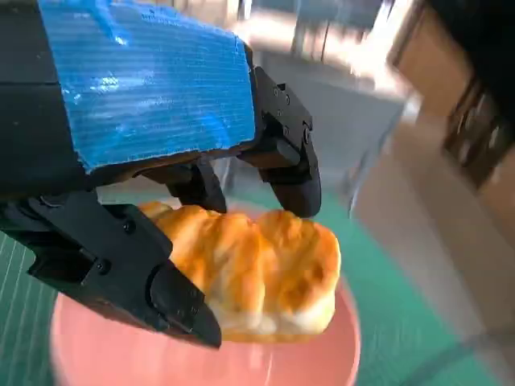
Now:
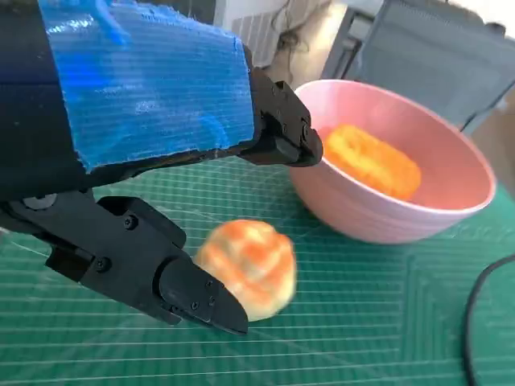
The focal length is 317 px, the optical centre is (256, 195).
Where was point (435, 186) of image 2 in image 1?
hidden
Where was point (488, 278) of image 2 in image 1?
out of view
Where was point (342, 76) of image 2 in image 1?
hidden
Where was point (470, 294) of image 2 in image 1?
out of view
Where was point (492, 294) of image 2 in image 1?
out of view
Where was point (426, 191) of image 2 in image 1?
hidden
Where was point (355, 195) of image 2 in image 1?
out of view
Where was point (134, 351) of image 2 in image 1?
out of view
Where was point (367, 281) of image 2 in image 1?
out of view
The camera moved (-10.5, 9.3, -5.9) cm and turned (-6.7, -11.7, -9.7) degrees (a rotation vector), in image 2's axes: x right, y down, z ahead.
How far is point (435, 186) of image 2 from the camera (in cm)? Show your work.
Same point in image 1: hidden, so can't triangulate
Depth ≈ 32.6 cm
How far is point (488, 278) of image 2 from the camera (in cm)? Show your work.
Same point in image 1: out of view, so can't triangulate
Depth ≈ 32.0 cm
